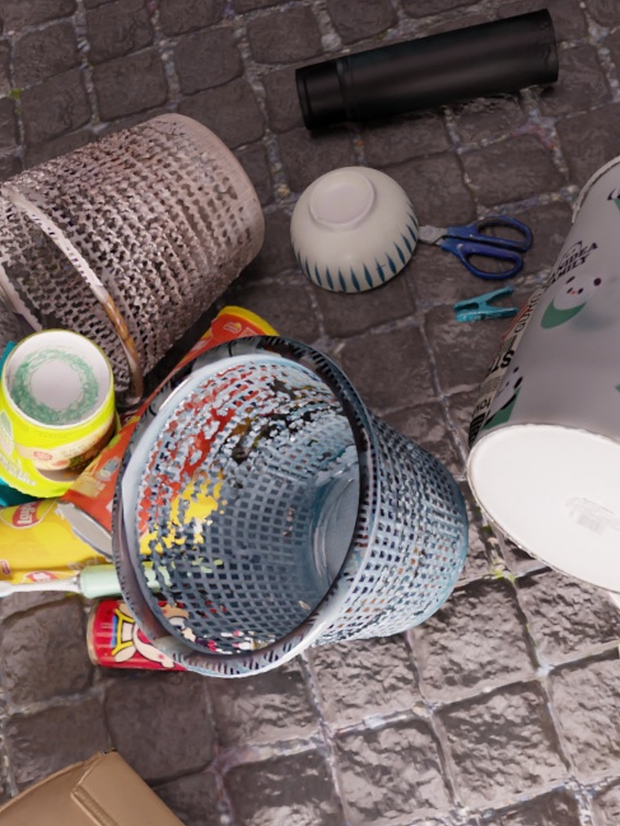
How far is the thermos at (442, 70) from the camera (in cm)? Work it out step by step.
Opposite edges: (298, 103), (557, 45)
True span across the view ≈ 25.4 cm
Span in pixels = √((557 - 298)² + (103 - 45)²) = 265 px
Focal length ≈ 1170 px
Depth = focal length × true span / span in pixels = 1170 × 25.4 / 265 = 112.1 cm
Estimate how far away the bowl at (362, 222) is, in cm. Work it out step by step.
Opposite edges: (290, 230), (418, 230)
True span across the view ≈ 11.5 cm
Span in pixels = 418 - 290 = 128 px
Depth = focal length × true span / span in pixels = 1170 × 11.5 / 128 = 105.1 cm
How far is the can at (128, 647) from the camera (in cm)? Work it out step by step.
Opposite edges: (105, 599), (174, 671)
True span across the view ≈ 7.8 cm
Span in pixels = √((174 - 105)² + (671 - 599)²) = 100 px
Depth = focal length × true span / span in pixels = 1170 × 7.8 / 100 = 91.3 cm
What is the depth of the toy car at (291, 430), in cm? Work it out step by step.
Opposite edges: (240, 432), (353, 432)
True span across the view ≈ 9.5 cm
Span in pixels = 353 - 240 = 113 px
Depth = focal length × true span / span in pixels = 1170 × 9.5 / 113 = 98.4 cm
